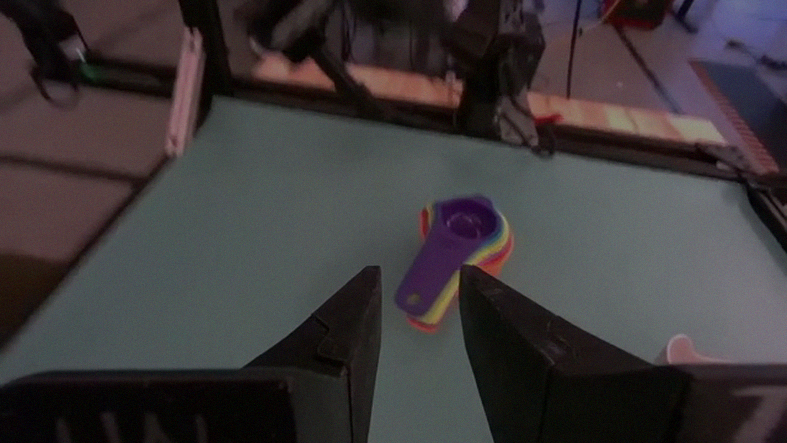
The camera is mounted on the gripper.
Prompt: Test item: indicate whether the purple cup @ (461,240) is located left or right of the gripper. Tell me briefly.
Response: Right, I think.

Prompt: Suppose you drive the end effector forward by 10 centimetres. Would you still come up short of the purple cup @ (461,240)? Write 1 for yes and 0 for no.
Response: 1

